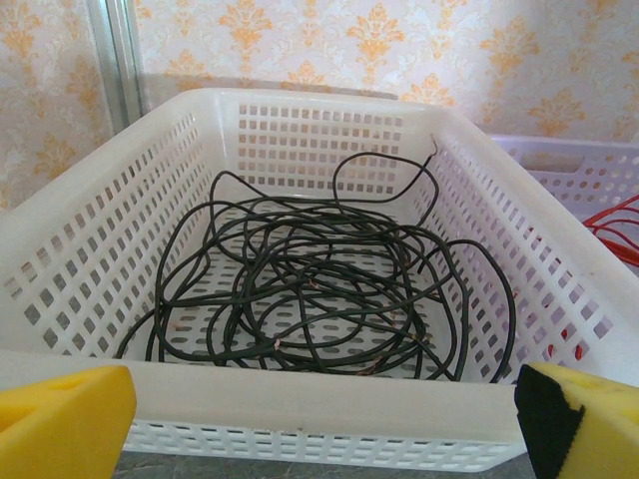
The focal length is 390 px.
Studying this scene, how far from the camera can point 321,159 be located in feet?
1.325

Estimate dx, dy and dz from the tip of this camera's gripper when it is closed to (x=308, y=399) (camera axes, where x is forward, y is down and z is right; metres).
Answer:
(0.008, 0.007, -0.003)

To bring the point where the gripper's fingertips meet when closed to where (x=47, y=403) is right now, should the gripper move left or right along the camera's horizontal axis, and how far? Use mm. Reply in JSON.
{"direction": "left", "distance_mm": 52}

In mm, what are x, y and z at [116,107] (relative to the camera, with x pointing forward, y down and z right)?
(468, -160, -238)

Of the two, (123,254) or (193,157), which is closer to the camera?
(123,254)

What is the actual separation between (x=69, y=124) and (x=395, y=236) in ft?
1.166

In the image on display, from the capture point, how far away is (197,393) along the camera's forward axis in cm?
10.1

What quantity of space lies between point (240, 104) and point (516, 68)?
0.298 m

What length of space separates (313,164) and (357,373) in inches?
9.53

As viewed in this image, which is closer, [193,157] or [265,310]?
[265,310]

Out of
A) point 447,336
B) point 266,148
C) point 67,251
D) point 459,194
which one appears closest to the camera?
point 67,251

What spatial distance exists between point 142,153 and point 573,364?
270mm

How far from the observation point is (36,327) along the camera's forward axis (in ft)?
0.512

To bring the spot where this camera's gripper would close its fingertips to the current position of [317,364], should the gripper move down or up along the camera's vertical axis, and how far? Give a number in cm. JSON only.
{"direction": "down", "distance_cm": 3.5}

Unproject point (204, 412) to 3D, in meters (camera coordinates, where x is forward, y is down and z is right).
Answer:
(0.099, 0.044, -0.028)

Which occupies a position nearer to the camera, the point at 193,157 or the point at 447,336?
the point at 447,336

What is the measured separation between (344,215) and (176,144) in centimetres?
15.7

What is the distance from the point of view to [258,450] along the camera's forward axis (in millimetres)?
169

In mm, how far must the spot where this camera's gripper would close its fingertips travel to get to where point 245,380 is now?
23

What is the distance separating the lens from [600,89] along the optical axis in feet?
1.374

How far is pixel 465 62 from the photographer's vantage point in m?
0.424

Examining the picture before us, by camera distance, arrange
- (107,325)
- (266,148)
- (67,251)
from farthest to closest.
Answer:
(266,148), (107,325), (67,251)

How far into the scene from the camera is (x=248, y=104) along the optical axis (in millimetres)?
385

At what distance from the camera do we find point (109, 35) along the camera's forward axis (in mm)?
432

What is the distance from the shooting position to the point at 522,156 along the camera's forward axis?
40.8cm

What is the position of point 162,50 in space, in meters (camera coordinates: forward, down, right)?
(0.462, -0.226, -0.181)
